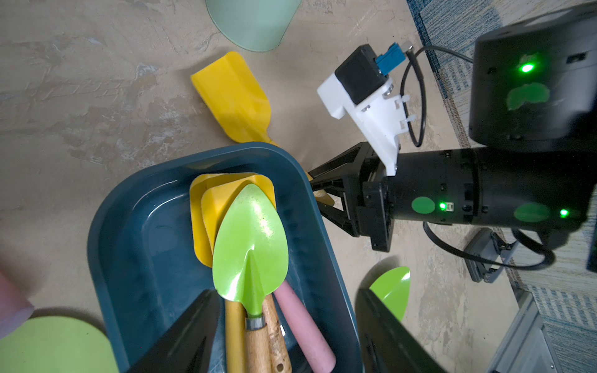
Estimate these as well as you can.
Prompt: How far forward, along the gripper's axis, is the green shovel at x=252, y=245 from the tips of the jaws?
Response: 8.0cm

Prompt: How far forward, along the gripper's axis, is the yellow shovel at x=227, y=84 from the tips of the jaws?
Response: 19.6cm

Prompt: How far forward, along the gripper's axis, is the pink handle at x=316, y=348 from the tips of the jaws?
Response: 4.6cm

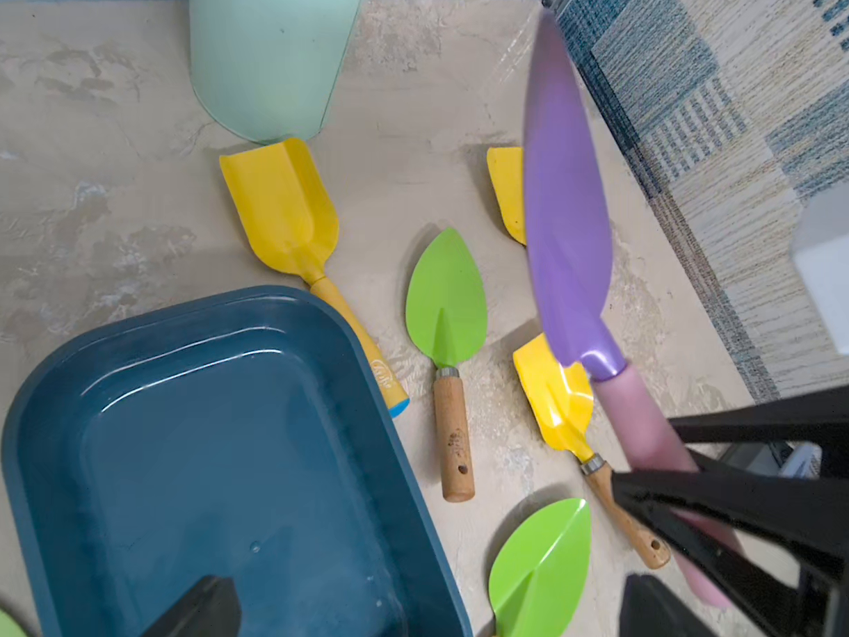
Prompt: How far forward, along the gripper's axis, is the pink handle at x=651, y=442 from the tips of the jaws?
Response: 6.5cm

Prompt: How far forward, along the gripper's axis, is the yellow shovel at x=558, y=390 from the tips of the jaws?
Response: 25.7cm

